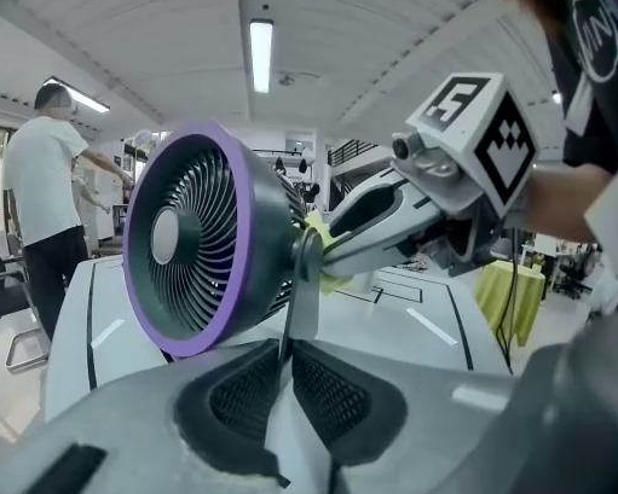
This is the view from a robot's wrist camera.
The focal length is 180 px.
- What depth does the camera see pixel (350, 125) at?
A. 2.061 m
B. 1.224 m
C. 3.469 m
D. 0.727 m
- C
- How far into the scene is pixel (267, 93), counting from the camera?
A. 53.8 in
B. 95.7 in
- B
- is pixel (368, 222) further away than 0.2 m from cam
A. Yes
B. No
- B
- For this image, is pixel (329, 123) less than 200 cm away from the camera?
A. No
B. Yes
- A
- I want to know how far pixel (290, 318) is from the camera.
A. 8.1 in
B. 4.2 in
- B
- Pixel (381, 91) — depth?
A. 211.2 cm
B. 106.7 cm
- A
